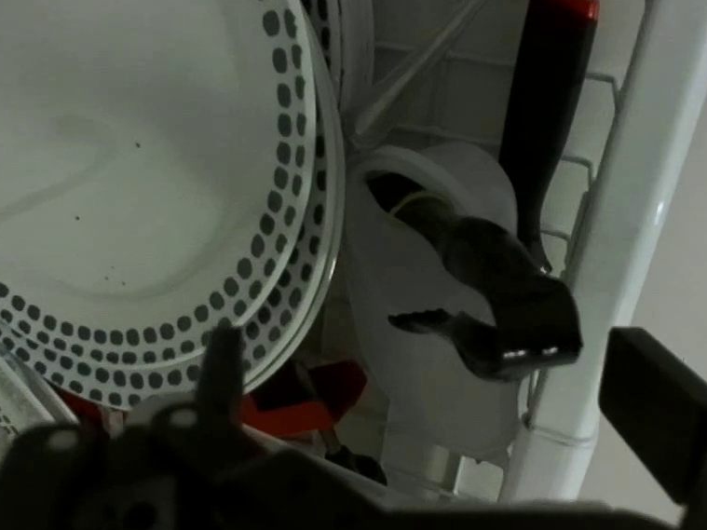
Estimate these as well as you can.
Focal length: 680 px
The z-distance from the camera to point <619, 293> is 181 mm.
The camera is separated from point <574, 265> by 184 mm.
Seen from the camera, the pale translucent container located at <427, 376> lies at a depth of 338 mm.
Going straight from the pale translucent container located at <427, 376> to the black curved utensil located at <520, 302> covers 171 mm.
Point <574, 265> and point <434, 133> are 138 mm apart.
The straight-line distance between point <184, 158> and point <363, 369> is 149 mm.
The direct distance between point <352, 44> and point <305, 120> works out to 45 mm.
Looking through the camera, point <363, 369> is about 362 mm away.
